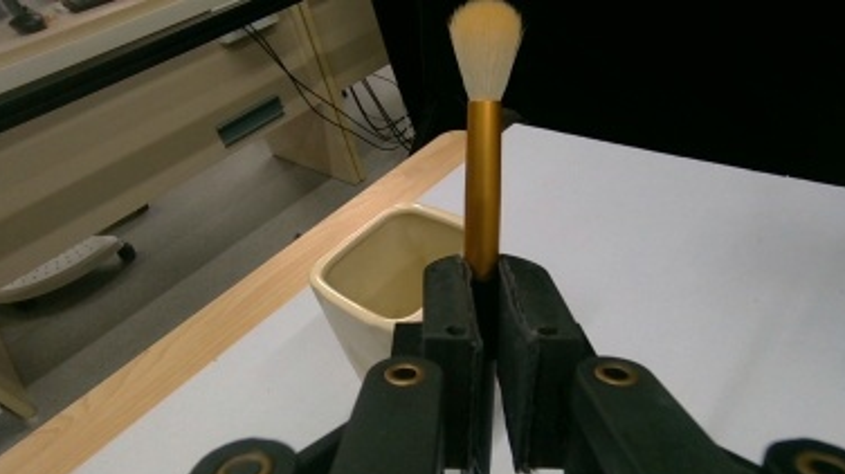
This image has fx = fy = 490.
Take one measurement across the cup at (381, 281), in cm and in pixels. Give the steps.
True size ≈ 8.8 cm
Edge pixels: (332, 327), (453, 216)
Size in pixels = √((453 − 332)² + (327 − 216)²) = 164 px
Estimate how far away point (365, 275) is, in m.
0.290
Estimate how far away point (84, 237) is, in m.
1.208
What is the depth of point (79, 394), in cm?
125.6
